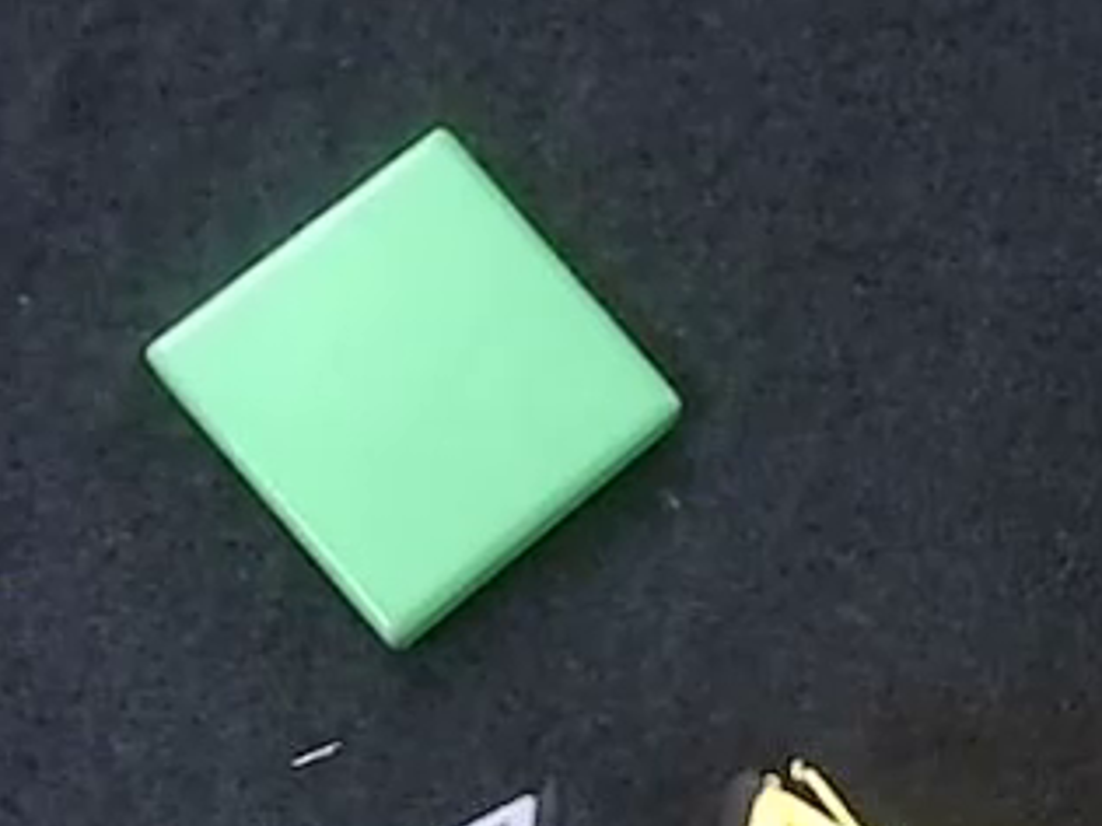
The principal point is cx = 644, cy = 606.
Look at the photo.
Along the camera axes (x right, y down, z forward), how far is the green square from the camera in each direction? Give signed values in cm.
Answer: (-2.0, -2.0, 13.9)
